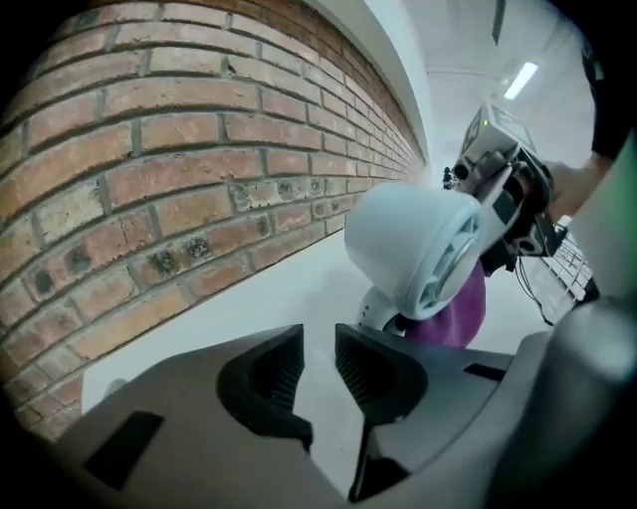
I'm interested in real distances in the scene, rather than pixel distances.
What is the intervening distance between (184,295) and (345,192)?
1.659 ft

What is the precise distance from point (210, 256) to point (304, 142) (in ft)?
0.993

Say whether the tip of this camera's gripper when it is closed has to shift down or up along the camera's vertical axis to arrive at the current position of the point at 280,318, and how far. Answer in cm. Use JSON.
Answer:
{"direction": "down", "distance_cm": 4.5}

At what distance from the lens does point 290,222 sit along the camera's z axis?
1.091 feet

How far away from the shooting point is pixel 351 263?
0.344 m

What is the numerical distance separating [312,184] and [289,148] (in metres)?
0.103

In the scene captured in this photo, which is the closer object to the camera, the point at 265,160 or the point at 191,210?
the point at 191,210

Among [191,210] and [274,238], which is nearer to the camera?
[191,210]

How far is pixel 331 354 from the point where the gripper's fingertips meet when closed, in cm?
9.8

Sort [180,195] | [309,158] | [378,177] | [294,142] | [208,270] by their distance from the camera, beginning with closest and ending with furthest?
1. [180,195]
2. [208,270]
3. [294,142]
4. [309,158]
5. [378,177]

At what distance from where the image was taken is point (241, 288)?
0.261m

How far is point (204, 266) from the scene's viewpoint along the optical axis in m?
0.214

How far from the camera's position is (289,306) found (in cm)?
23.5

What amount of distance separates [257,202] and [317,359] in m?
0.268

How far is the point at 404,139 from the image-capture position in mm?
953

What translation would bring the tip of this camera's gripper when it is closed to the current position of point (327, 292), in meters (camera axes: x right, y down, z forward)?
(0.012, 0.017, 0.155)

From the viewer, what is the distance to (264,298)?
24.6 cm

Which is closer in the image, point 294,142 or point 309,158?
point 294,142

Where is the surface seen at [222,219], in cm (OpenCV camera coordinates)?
(-15.3, -5.6, 21.8)

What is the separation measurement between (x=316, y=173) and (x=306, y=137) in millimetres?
89

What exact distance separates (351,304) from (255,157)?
0.997 ft

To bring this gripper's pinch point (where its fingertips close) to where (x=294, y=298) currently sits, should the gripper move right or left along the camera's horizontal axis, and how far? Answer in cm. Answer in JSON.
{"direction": "left", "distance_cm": 4.7}

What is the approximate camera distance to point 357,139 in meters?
0.451

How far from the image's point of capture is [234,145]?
192 millimetres

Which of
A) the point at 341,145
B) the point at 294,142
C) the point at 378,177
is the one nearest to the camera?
the point at 294,142

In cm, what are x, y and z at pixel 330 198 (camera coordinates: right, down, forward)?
(4.1, -16.3, 42.6)

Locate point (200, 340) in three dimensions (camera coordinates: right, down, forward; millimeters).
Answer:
(-165, 124, 165)
